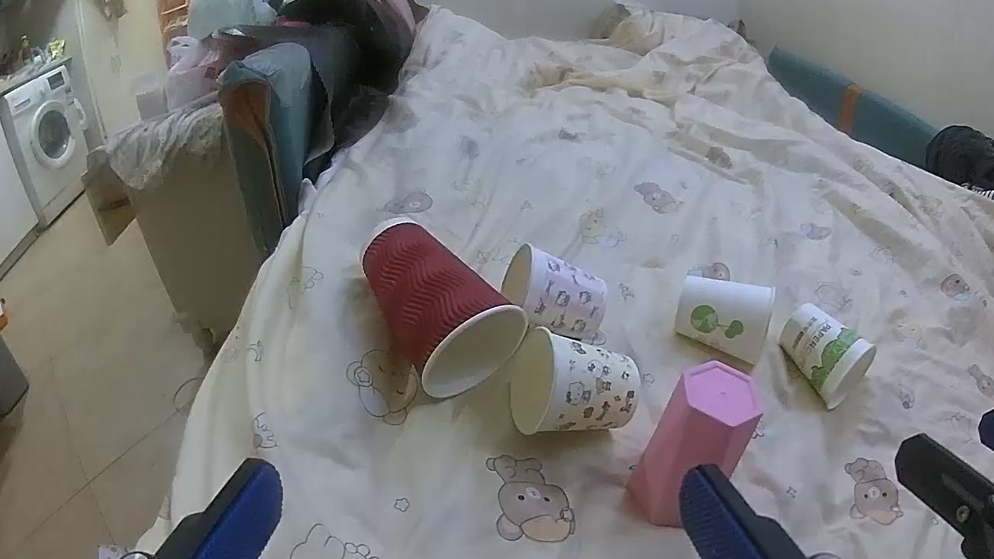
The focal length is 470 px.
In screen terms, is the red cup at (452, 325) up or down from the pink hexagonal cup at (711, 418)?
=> Up
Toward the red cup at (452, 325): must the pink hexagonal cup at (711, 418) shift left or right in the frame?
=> Left
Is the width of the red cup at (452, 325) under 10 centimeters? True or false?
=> True
